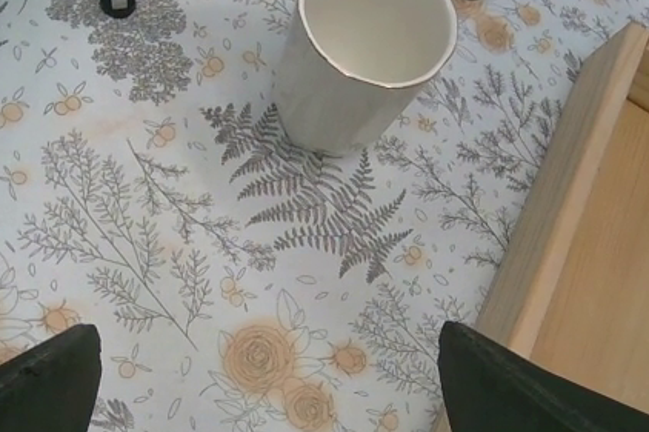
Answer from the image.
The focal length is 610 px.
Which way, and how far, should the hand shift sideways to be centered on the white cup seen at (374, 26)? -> That's 2.1 in right.
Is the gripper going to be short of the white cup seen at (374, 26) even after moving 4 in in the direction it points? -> yes
